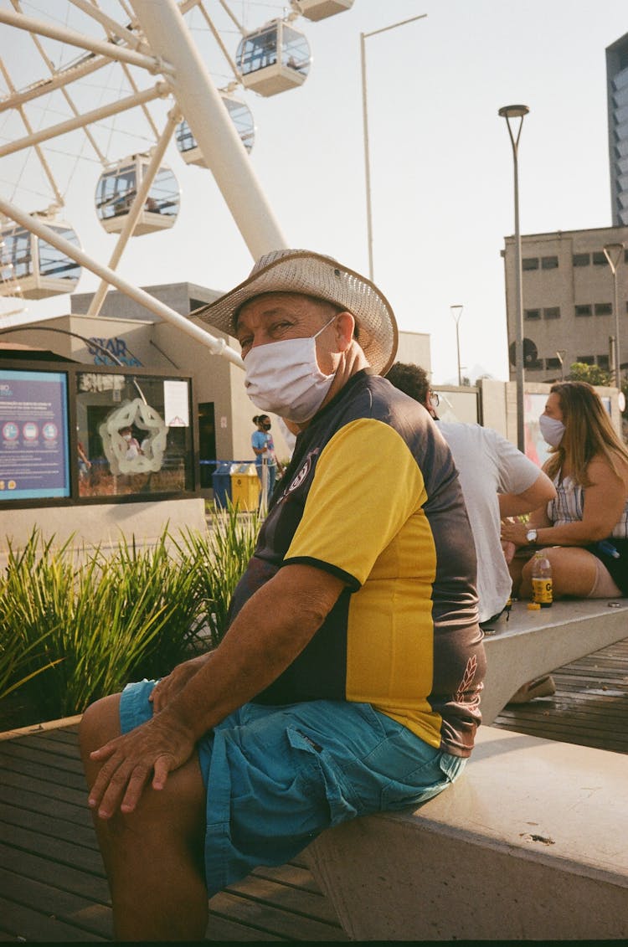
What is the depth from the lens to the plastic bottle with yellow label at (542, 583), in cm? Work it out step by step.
Opposite edges: (540, 553), (544, 608)
Actual size across the view ≈ 26.2 cm
Size in pixels = √((544 − 540)² + (608 − 553)²) = 55 px
Focal length ≈ 1010 px
Depth = focal length × actual size / size in pixels = 1010 × 26.2 / 55 = 481.1 cm
